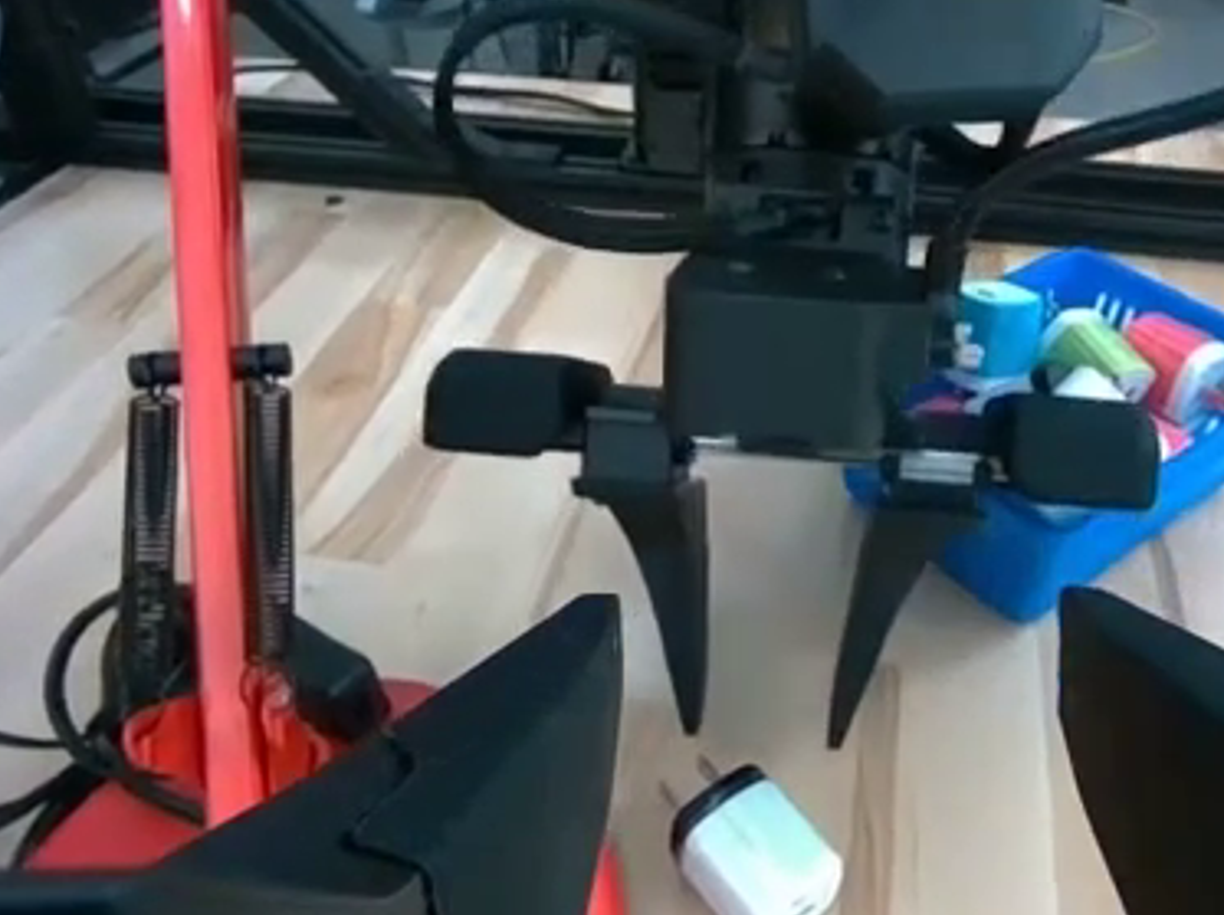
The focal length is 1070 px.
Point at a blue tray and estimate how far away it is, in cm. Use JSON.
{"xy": [1018, 559], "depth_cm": 34.6}
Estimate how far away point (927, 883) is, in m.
0.289
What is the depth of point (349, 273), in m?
0.527
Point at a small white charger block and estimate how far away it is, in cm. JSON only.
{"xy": [756, 857], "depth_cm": 26.3}
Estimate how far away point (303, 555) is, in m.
0.376
